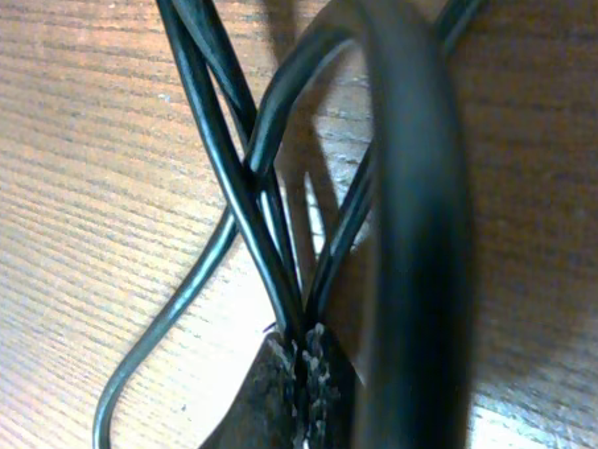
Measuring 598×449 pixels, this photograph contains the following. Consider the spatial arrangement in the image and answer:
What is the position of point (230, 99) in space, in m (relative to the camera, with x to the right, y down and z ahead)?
(-0.013, -0.024, 0.082)

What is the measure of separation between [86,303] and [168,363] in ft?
0.105

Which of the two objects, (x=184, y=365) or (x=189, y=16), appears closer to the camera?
(x=189, y=16)

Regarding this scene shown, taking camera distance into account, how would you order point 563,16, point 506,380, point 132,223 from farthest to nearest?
point 132,223 → point 506,380 → point 563,16

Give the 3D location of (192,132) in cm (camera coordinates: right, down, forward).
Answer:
(-2.4, -2.0, 9.4)

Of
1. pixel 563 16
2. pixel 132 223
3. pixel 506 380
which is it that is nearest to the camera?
pixel 563 16

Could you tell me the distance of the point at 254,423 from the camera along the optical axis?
0.205 ft

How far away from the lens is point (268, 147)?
82 millimetres

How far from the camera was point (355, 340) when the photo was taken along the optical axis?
9.4 cm

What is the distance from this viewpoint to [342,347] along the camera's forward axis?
0.313ft

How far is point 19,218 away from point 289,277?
9.3 cm

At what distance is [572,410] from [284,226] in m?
0.064

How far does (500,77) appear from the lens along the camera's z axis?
2.66 inches

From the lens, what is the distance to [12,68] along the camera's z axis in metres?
0.110

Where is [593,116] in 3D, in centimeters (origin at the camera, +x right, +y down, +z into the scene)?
(4.4, -1.6, 6.4)

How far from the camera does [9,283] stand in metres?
0.142

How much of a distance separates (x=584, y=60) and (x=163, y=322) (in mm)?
107

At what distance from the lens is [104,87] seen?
100 millimetres

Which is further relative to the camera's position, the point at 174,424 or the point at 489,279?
the point at 174,424

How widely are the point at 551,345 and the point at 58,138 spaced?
0.122 metres

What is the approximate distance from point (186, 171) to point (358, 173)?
41 mm

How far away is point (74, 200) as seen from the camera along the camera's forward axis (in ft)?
0.380

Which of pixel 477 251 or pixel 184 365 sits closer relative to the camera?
pixel 477 251
